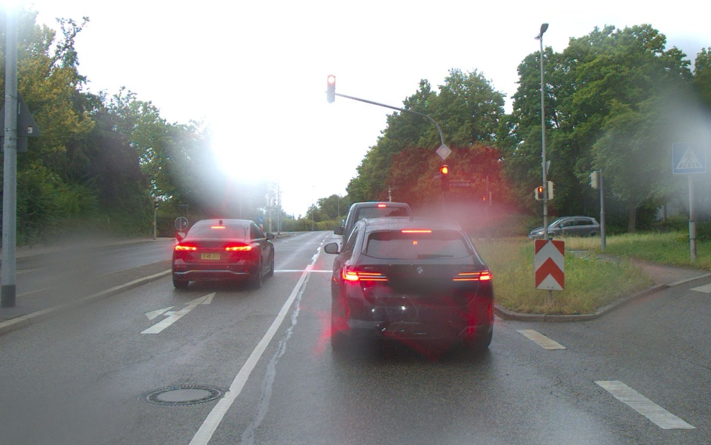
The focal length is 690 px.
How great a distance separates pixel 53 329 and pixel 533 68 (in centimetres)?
5013

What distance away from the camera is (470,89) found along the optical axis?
6251 centimetres

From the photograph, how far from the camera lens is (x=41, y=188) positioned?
34.0m

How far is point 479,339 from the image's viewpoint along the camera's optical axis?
732cm

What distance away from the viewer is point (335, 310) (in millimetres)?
7298

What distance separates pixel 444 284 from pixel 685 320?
4674 mm

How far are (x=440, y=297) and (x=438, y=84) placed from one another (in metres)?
59.3

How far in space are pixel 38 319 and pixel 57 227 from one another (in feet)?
90.5

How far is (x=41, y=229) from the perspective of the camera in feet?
111

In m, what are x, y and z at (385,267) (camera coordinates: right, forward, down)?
(0.32, 7.32, 0.46)

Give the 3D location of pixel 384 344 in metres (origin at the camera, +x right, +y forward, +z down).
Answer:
(0.31, 7.31, 1.23)

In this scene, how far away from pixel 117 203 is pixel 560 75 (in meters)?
33.1

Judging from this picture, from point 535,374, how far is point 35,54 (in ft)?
99.7

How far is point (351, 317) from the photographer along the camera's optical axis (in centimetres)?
736

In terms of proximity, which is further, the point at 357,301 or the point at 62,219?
the point at 62,219

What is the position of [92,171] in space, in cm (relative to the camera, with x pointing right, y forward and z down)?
(-1635, 4331, -303)

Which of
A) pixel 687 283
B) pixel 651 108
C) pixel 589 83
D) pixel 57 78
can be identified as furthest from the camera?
pixel 589 83

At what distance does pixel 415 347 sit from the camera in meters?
7.34

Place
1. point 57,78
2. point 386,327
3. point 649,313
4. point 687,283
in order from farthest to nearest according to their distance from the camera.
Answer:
point 57,78
point 687,283
point 649,313
point 386,327

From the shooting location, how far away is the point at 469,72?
213 feet

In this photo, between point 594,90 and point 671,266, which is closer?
point 671,266

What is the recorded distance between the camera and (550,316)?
7.20m

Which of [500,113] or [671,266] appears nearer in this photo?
[671,266]
